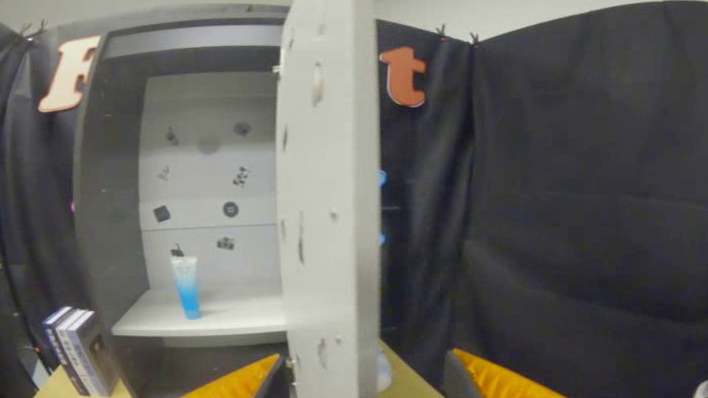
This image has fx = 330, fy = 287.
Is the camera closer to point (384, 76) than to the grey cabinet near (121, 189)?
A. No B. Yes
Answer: A
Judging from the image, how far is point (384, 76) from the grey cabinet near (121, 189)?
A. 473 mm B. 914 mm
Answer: B
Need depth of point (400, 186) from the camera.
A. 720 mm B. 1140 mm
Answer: B
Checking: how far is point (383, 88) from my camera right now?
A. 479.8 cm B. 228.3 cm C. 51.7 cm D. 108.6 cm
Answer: D
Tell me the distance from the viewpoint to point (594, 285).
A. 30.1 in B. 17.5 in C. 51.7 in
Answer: A
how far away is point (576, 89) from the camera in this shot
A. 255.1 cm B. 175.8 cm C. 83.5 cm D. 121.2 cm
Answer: C
